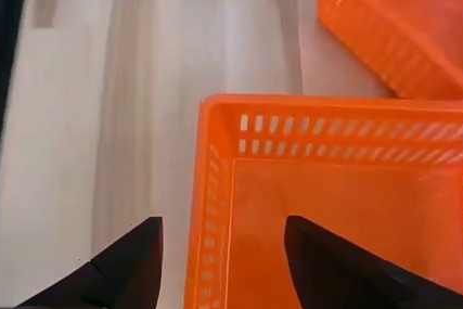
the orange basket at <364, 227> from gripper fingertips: 11cm
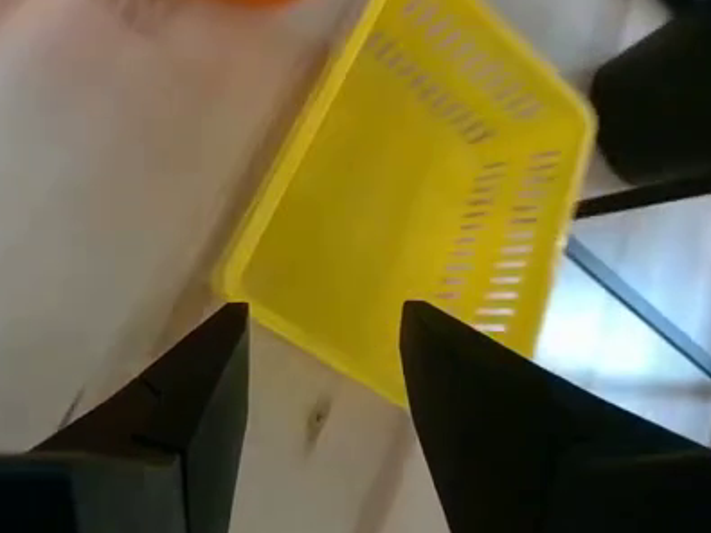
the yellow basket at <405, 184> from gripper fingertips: 17cm
